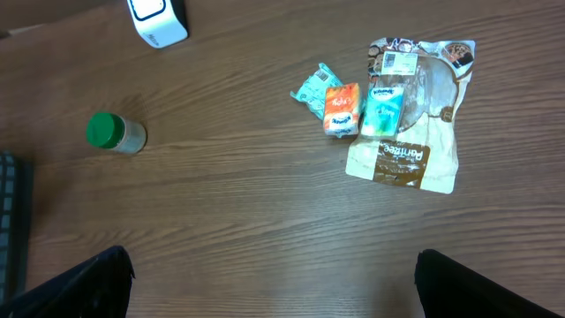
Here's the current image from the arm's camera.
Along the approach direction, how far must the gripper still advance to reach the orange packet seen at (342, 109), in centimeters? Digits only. 33.0
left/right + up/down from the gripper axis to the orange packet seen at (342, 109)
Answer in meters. right: 0.086; down: 0.037
